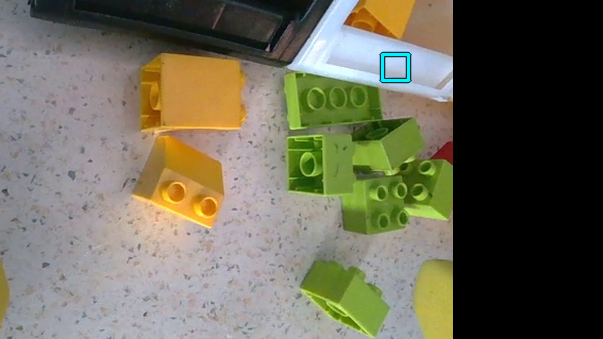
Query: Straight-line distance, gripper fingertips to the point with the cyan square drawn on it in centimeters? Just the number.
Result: 17.9
